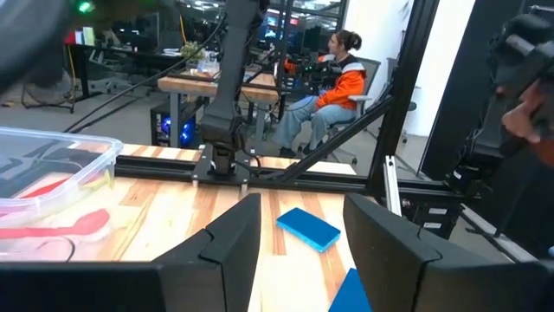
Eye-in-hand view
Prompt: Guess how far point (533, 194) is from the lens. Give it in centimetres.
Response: Looks like 183.3 centimetres.

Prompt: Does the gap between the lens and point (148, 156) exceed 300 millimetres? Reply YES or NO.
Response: YES.

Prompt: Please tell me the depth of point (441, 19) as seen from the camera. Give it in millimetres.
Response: Close to 3195 millimetres.

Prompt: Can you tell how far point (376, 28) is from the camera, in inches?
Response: Roughly 145.7 inches from the viewpoint.

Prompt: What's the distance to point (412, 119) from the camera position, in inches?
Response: Roughly 140.0 inches.

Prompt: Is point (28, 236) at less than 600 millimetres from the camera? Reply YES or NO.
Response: YES.

